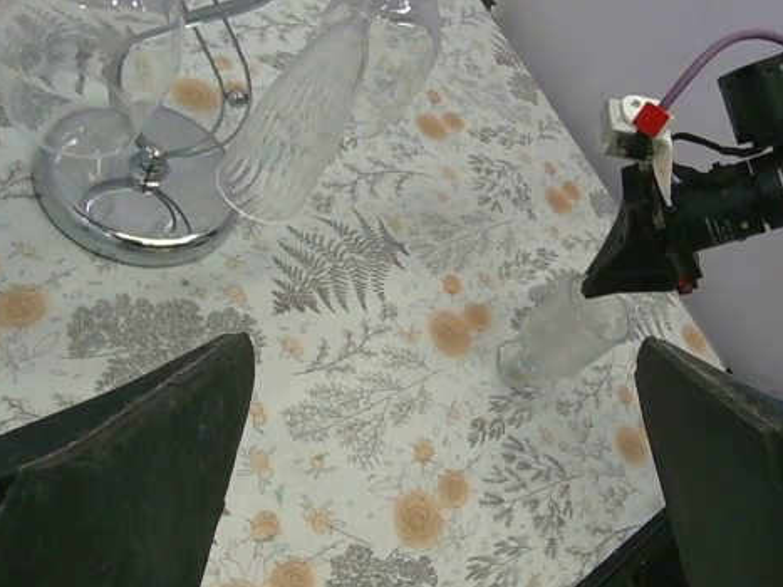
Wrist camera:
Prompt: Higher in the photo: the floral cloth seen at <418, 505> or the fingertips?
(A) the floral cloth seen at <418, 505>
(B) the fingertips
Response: (B)

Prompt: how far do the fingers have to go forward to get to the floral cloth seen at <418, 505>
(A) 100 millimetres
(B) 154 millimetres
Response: (A)

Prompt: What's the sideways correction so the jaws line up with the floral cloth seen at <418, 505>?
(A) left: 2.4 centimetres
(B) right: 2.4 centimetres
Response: (A)

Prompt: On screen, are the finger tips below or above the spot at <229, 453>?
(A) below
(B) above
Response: (B)

